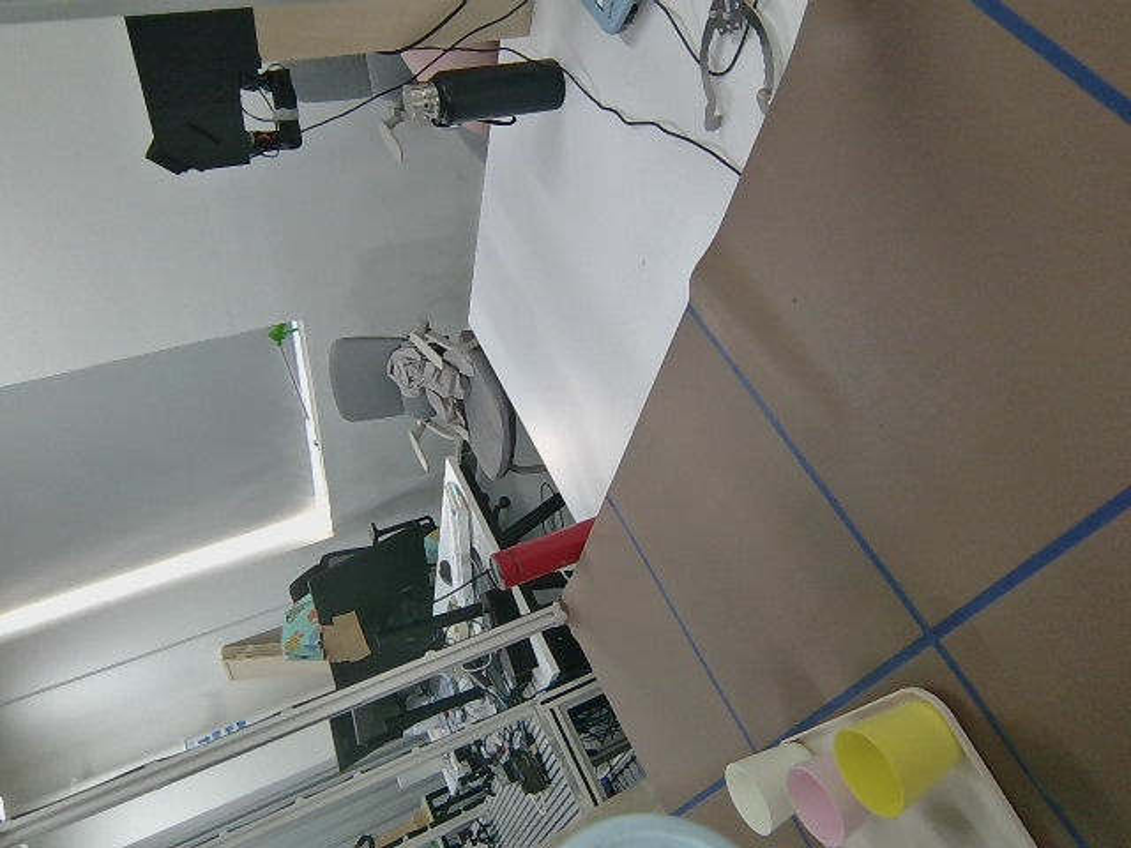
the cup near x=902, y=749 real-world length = 97mm
